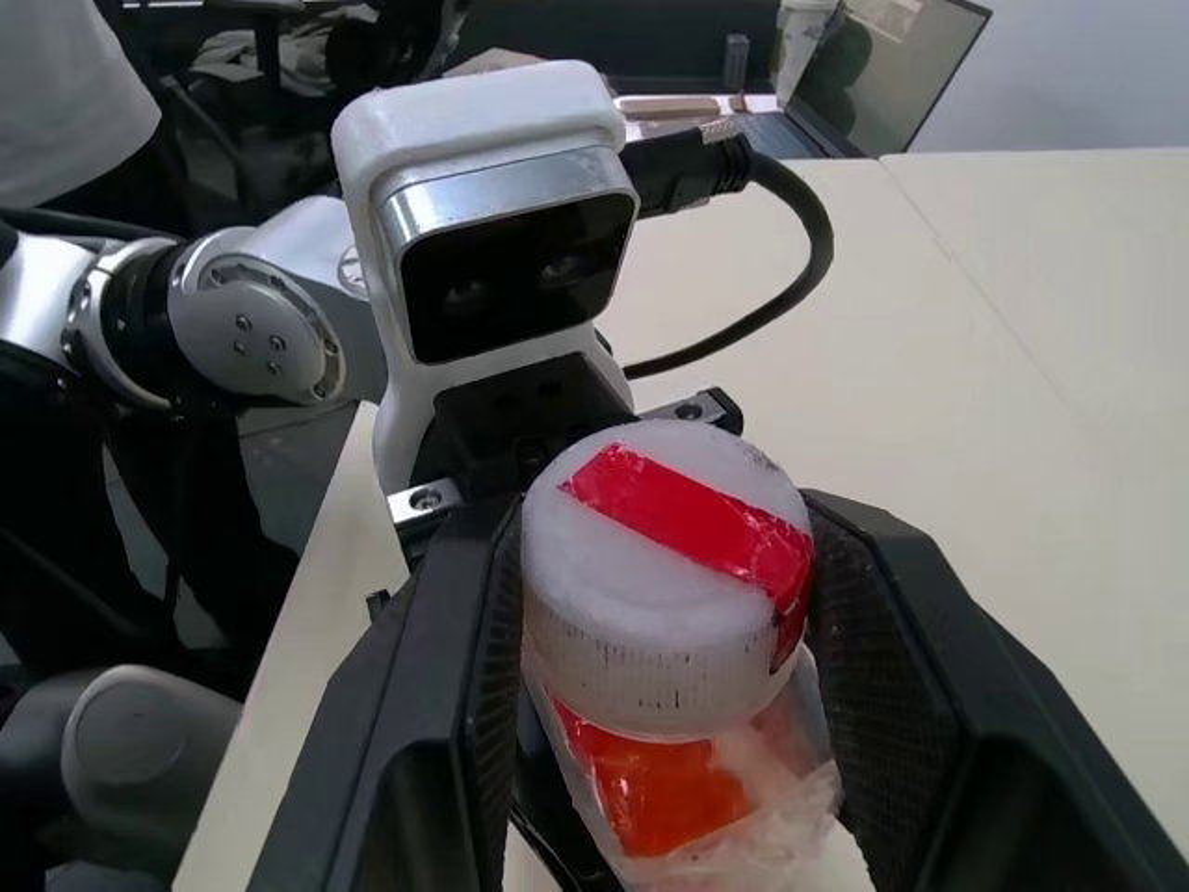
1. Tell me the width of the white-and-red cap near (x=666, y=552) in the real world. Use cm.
3.3 centimeters
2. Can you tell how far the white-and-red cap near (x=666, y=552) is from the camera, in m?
0.087 meters
